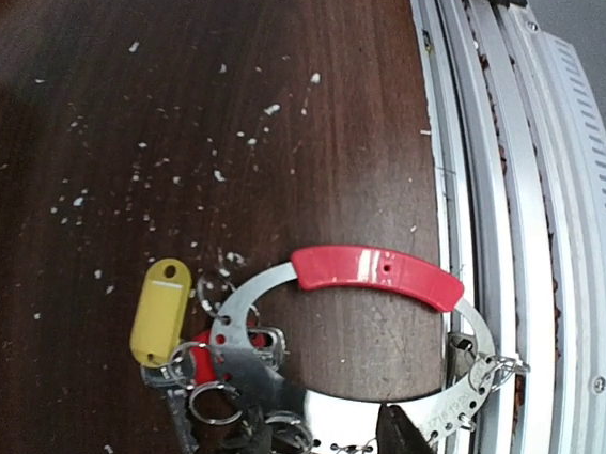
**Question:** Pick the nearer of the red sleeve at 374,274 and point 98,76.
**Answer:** the red sleeve at 374,274

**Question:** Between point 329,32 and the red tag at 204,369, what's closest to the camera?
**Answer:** the red tag at 204,369

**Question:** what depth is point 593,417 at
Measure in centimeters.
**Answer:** roughly 14.4 centimetres

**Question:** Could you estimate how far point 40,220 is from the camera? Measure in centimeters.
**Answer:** roughly 15.5 centimetres

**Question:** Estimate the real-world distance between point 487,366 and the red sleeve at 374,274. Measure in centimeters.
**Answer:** roughly 7.8 centimetres

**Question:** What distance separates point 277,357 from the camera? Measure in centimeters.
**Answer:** roughly 14.5 centimetres

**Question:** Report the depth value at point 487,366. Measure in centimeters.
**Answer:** roughly 15.2 centimetres

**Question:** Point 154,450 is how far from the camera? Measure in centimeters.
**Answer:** roughly 13.0 centimetres

